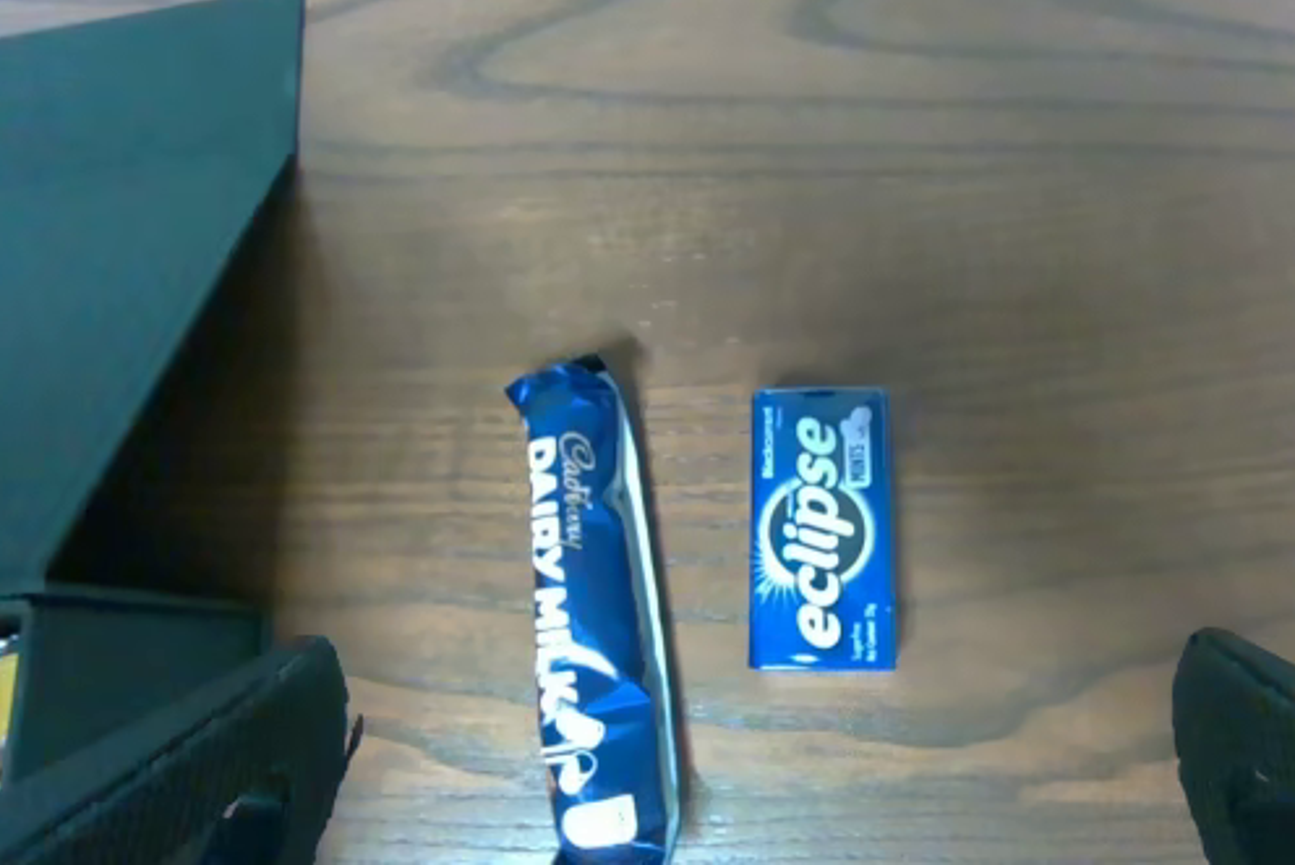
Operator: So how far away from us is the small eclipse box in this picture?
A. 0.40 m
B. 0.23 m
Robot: B
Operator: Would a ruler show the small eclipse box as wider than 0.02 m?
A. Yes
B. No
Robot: A
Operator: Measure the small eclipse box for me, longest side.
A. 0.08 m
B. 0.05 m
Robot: A
